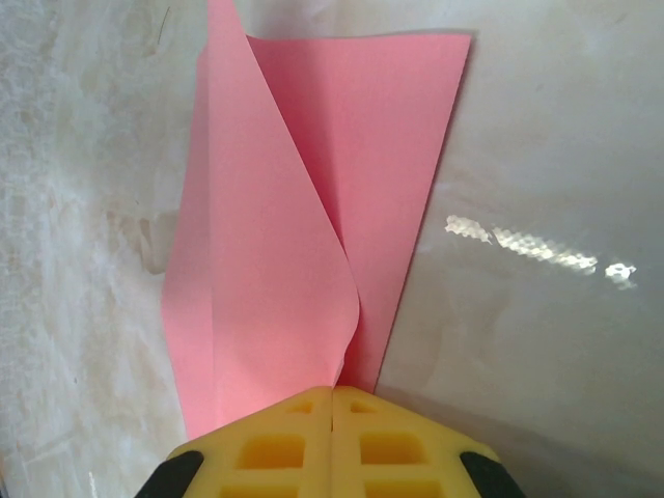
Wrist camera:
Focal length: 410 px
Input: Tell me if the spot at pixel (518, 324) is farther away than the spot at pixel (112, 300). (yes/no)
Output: no
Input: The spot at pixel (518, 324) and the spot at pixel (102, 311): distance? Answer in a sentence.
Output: The spot at pixel (518, 324) and the spot at pixel (102, 311) sit about 19.0 centimeters from each other.
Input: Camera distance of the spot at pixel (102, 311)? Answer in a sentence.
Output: As far as I can tell, the spot at pixel (102, 311) is 19.5 centimeters from the camera.
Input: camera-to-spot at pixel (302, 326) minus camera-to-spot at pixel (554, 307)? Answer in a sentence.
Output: The distance from the camera to the spot at pixel (302, 326) exceeds that to the spot at pixel (554, 307) by 3.0 centimeters.
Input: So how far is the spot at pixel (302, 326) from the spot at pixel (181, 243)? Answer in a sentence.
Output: The actual distance between the spot at pixel (302, 326) and the spot at pixel (181, 243) is close to 6.8 centimeters.
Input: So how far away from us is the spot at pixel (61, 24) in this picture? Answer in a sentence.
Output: In this image, the depth of the spot at pixel (61, 24) is roughly 23.0 centimeters.
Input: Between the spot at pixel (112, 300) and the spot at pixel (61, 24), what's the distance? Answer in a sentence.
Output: The direct distance between the spot at pixel (112, 300) and the spot at pixel (61, 24) works out to 16.7 centimeters.
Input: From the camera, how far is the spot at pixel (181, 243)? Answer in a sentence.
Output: The spot at pixel (181, 243) lies at roughly 14.3 centimeters from the camera.
